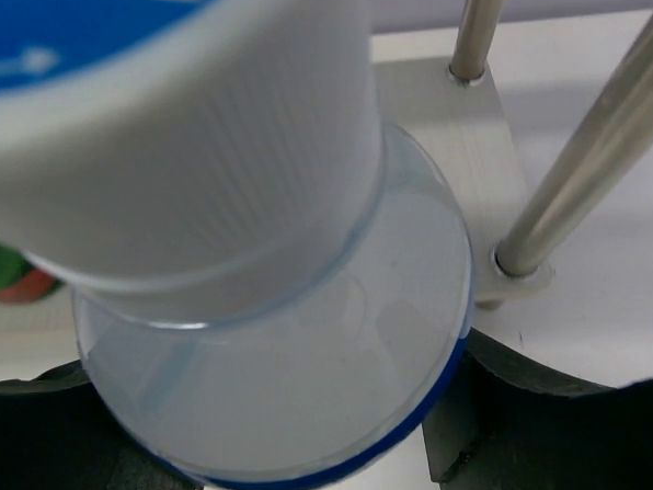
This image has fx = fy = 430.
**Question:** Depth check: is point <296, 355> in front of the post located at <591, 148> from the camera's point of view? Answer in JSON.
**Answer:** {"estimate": true}

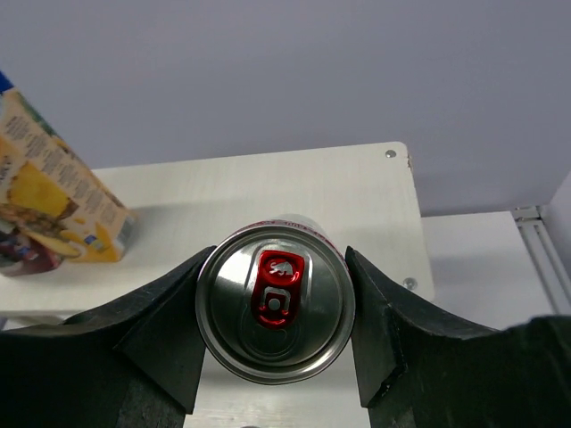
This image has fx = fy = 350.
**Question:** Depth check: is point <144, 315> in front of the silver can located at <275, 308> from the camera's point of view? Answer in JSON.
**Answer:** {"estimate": true}

